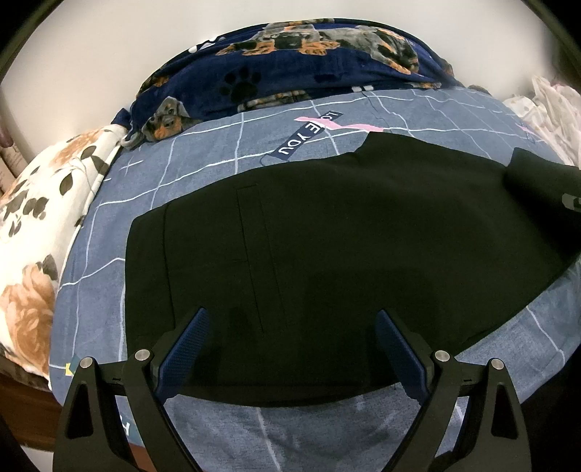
Of the surface at (466, 216) and the surface at (117, 239), which sits deeper in the scene?
the surface at (117, 239)
How far does the camera sit from the surface at (175, 401)?
4.7in
Compare the depth of the surface at (262, 430) and the surface at (180, 334). Which is farther?
the surface at (262, 430)
Which of these is closer to the viewer: the surface at (255, 257) or the surface at (268, 86)?
the surface at (255, 257)
dist the surface at (466, 216) to the surface at (180, 334)?
8.9in
